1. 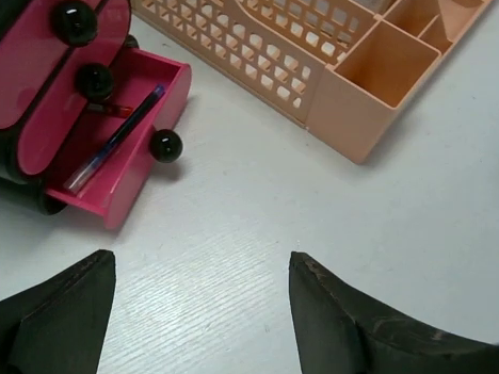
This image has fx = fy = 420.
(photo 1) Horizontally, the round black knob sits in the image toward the left.
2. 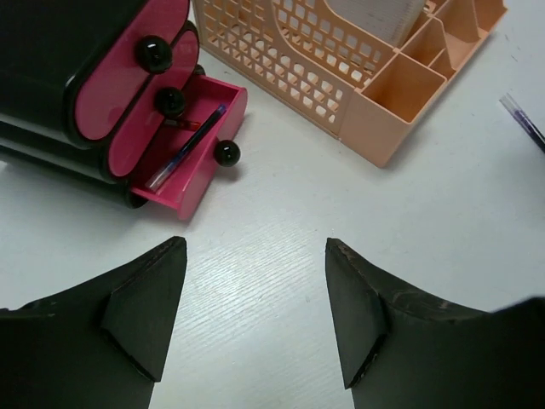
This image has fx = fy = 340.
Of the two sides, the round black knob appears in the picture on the left.
